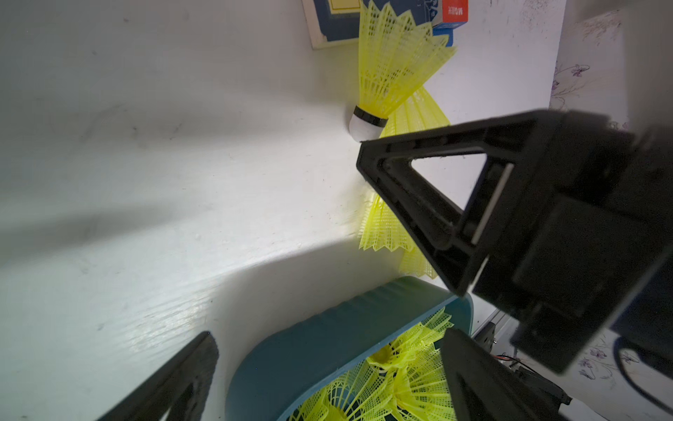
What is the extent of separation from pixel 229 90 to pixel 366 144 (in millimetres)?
82

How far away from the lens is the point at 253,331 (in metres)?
0.171

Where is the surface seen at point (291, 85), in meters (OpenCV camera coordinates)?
(-0.027, -0.074, 0.152)

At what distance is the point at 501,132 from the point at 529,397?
76 millimetres

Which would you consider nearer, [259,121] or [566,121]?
[566,121]

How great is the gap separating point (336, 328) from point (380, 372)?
8.1cm

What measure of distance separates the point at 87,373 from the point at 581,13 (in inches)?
32.32

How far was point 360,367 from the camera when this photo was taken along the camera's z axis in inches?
8.69

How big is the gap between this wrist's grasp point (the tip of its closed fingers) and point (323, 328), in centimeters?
9.1

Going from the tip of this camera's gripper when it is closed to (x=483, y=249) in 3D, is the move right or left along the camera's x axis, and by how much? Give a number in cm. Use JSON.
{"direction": "right", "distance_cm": 5.5}

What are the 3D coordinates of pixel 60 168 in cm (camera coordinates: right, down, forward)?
(-11.7, -1.6, 10.1)

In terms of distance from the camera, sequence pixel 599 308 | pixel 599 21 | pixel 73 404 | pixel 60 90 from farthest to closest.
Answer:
pixel 599 21 > pixel 73 404 > pixel 60 90 > pixel 599 308

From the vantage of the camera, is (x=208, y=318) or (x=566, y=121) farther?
(x=208, y=318)

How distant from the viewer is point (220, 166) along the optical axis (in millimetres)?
137

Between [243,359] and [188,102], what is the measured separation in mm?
162

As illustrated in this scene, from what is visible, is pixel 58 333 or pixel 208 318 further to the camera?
pixel 208 318

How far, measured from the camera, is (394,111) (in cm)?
17.2

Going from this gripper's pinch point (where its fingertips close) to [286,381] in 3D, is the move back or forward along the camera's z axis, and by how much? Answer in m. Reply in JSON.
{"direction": "forward", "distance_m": 0.039}

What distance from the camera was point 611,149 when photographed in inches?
2.59

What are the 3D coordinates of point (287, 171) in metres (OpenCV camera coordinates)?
(-0.031, -0.023, 0.162)

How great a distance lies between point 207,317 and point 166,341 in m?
0.023

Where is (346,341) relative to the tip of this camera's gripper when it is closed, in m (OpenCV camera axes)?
(0.009, 0.034, 0.064)

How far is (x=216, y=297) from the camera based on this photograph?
0.151 meters

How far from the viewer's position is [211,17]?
0.400 feet

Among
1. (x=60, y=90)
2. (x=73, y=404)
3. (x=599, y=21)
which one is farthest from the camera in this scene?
(x=599, y=21)

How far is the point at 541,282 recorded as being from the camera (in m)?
0.068

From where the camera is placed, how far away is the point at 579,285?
0.062 m
